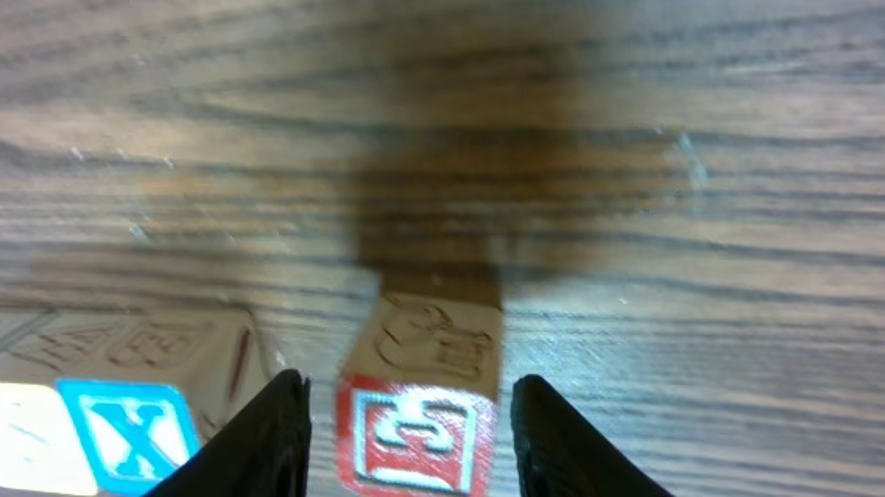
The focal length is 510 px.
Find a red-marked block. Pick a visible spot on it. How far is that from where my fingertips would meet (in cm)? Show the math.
Where the fingertips would meet: at (423, 400), depth ≈ 9.5 cm
Red-marked block: at (416, 402), depth ≈ 8.9 cm
Forward = object depth − fingertip depth = 8.9 − 9.5 = -0.6 cm
Right of the fingertips ≈ -0.1 cm
Down from the fingertips ≈ -0.2 cm
Straight-line distance = √(forward² + right² + down²) = √((-0.6)² + (-0.1)² + (-0.2)²) = 0.6 cm
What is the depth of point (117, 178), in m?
0.122
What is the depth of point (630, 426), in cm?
12.0
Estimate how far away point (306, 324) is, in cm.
12.6
